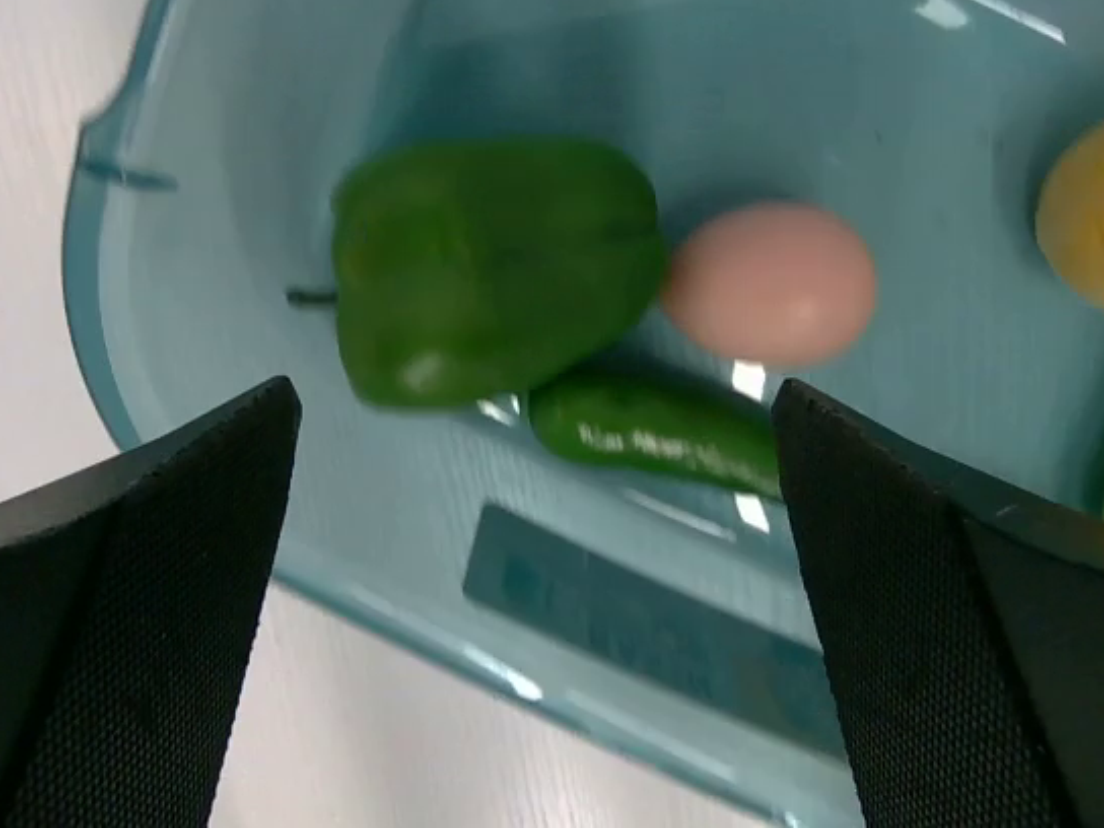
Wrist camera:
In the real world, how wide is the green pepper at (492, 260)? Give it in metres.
0.090 metres
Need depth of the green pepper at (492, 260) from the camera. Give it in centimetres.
20.0 centimetres
